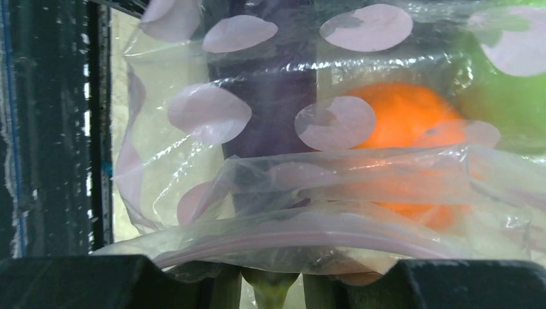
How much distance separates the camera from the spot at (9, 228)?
22.0 cm
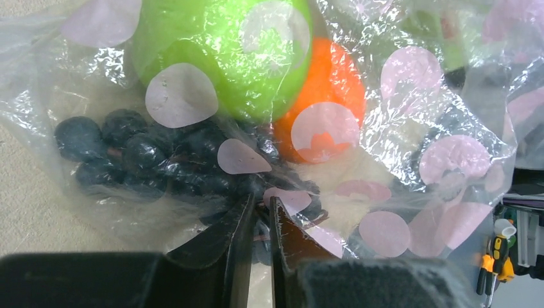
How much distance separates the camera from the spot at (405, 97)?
11.2 cm
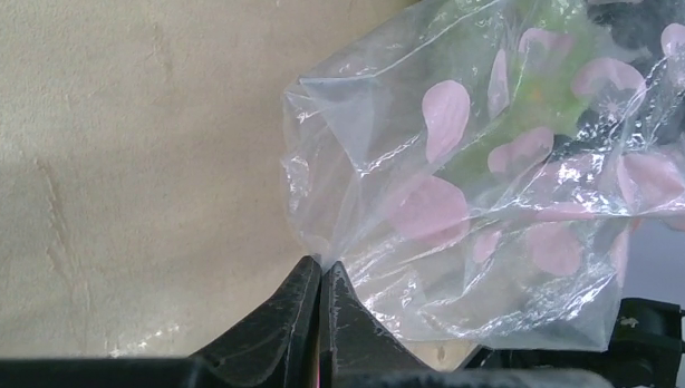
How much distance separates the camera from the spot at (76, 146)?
18.5 cm
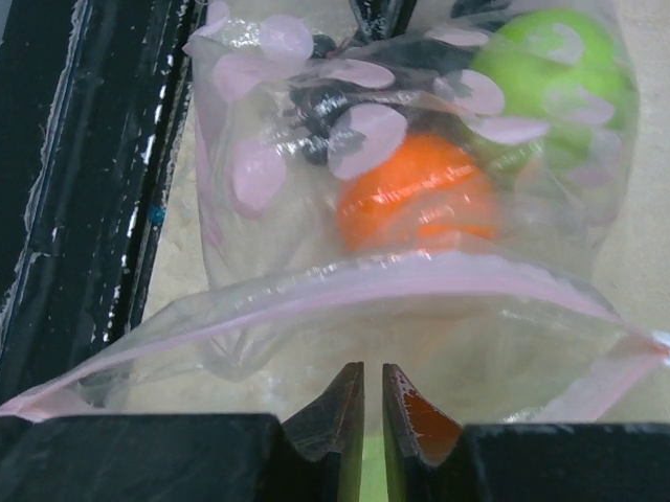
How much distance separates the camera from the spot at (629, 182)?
23.9 cm
